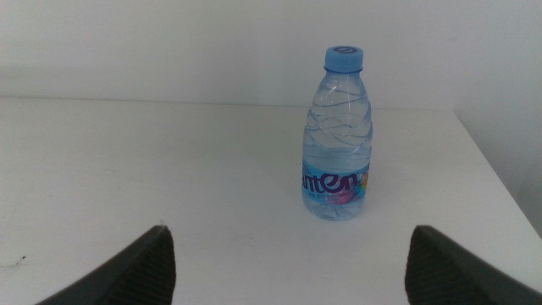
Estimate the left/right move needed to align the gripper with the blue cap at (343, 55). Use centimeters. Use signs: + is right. +5.2
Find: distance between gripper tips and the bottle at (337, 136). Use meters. 0.233
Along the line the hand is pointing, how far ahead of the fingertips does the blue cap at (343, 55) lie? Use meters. 0.220
